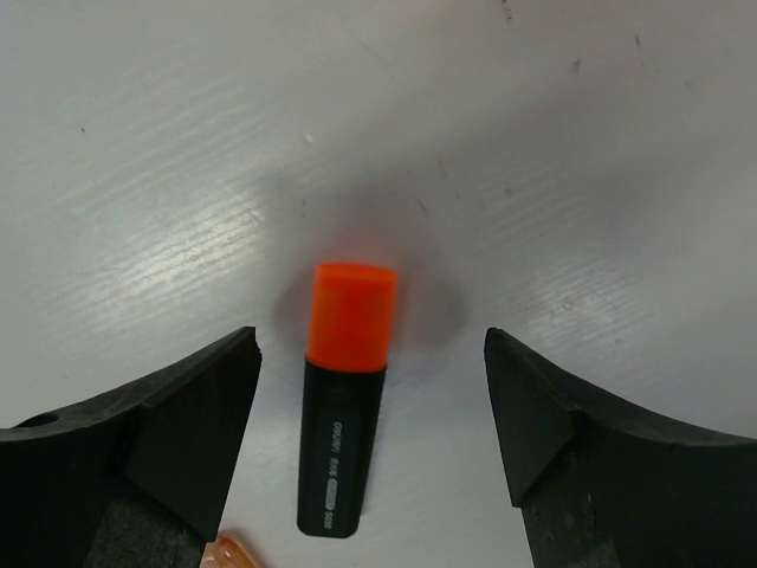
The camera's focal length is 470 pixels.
### Give me the width of the orange cap at (x=356, y=295), please.
26 mm

